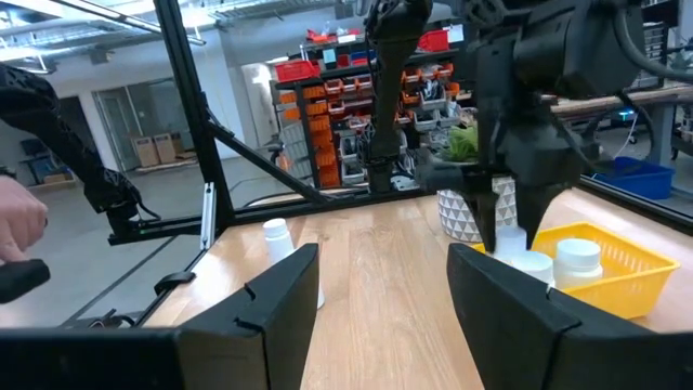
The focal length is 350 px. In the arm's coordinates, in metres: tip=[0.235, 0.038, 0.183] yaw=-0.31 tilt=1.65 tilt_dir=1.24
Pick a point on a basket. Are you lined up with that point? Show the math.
Basket: pixel (624, 294)
Going straight down, the gripper lands: below the image
Offset right in the image ≈ 0.211 m
Offset up in the image ≈ 0.177 m
Image right, in the arm's axes = (cos(yaw), sin(yaw)) = (cos(-0.31), sin(-0.31)) = (0.952, -0.305)
Image up, in the arm's axes = (-sin(yaw), cos(yaw)) = (0.305, 0.952)
Move = offset right · image right + offset up · image up = 0.211 · (0.952, -0.305) + 0.177 · (0.305, 0.952) = (0.255, 0.104) m
Goal = tip + move = (0.235, 0.038) + (0.255, 0.104) = (0.490, 0.142) m
Distance to move = √(0.255² + 0.104²) = 0.275 m
Lined up (within 0.02 m)? 0.275 ≥ 0.02, so no
